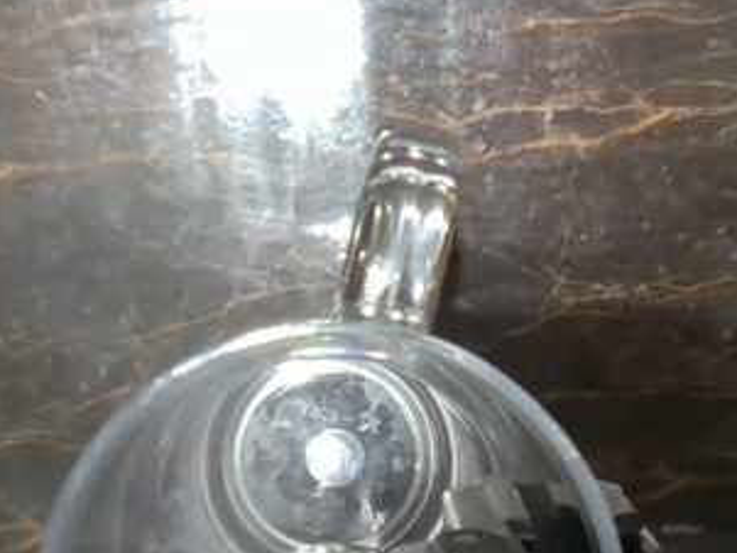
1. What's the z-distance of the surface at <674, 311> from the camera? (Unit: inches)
I'd estimate 17.4 inches.
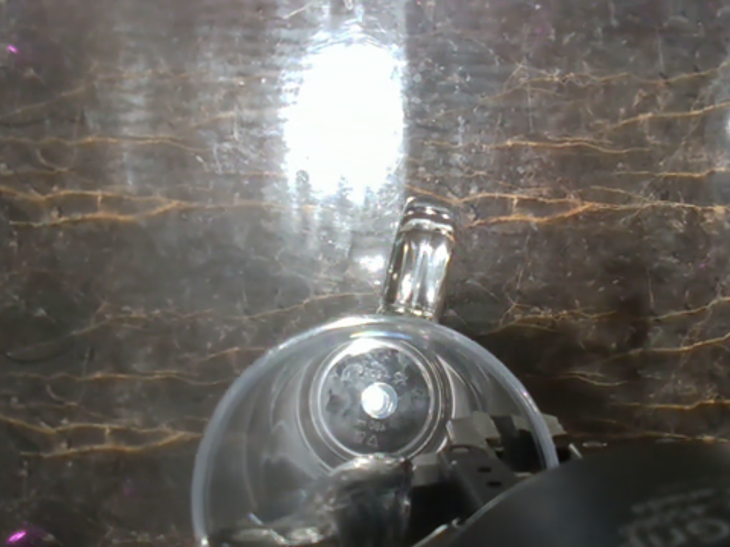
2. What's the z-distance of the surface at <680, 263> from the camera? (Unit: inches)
I'd estimate 16.9 inches.
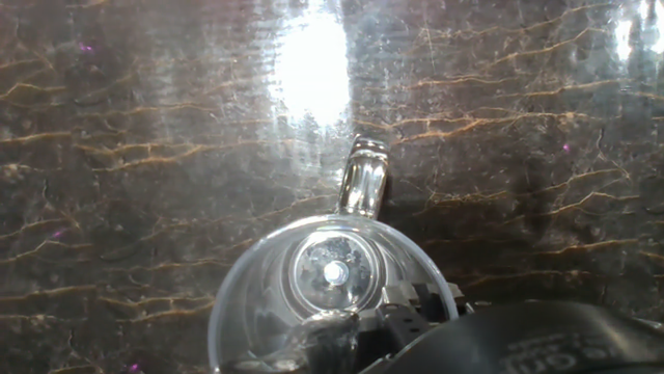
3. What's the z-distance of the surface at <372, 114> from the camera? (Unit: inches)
I'd estimate 16.9 inches.
